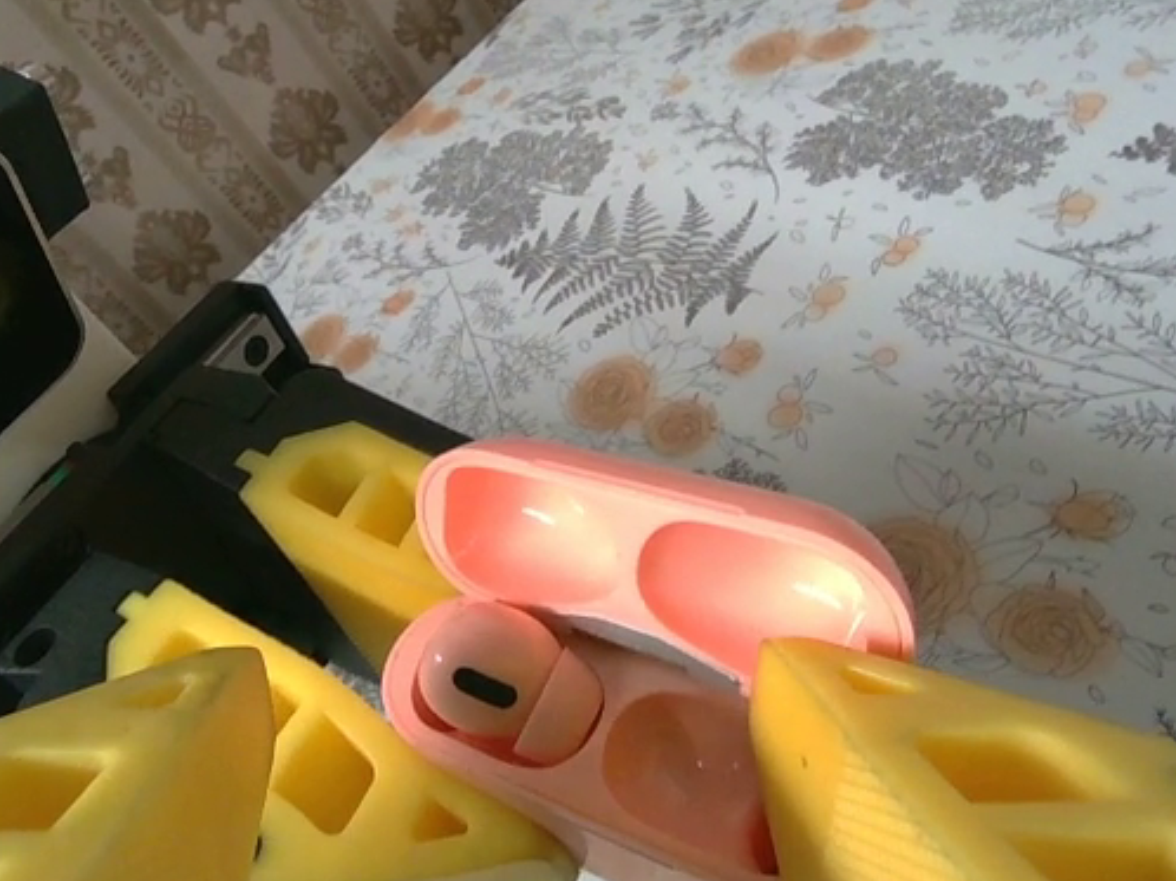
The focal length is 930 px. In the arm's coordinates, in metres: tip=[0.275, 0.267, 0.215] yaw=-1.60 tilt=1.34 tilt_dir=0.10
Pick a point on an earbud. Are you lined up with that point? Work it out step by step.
Earbud: at (497, 676)
Going straight down, the gripper lands at: (569, 740)
Gap right in the image ≈ -0.006 m
Gap up in the image ≈ 0.007 m
Image right, in the arm's axes = (cos(yaw), sin(yaw)) = (cos(-1.60), sin(-1.60)) = (-0.029, -1.000)
Image up, in the arm's axes = (-sin(yaw), cos(yaw)) = (1.000, -0.029)
Move = gap right × image right + gap up × image up = -0.006 × (-0.029, -1.000) + 0.007 × (1.000, -0.029) = (0.007, 0.006) m
New position = tip + move = (0.275, 0.267) + (0.007, 0.006) = (0.282, 0.273) m
Length of the move = √(0.007² + 0.006²) = 0.009 m
Lined up (within 0.02 m)? 0.009 < 0.02, so yes
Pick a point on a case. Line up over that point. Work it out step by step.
Case: at (664, 572)
Going straight down, the gripper lands at: (569, 740)
Gap right in the image ≈ 0.016 m
Gap up in the image ≈ 0.012 m
Image right, in the arm's axes = (cos(yaw), sin(yaw)) = (cos(-1.60), sin(-1.60)) = (-0.029, -1.000)
Image up, in the arm's axes = (-sin(yaw), cos(yaw)) = (1.000, -0.029)
Move = gap right × image right + gap up × image up = 0.016 × (-0.029, -1.000) + 0.012 × (1.000, -0.029) = (0.012, -0.016) m
New position = tip + move = (0.275, 0.267) + (0.012, -0.016) = (0.287, 0.251) m
Length of the move = √(0.012² + (-0.016)²) = 0.02000 m
Lined up before the move (within 0.02 m)? 0.02000 ≥ 0.02, so no
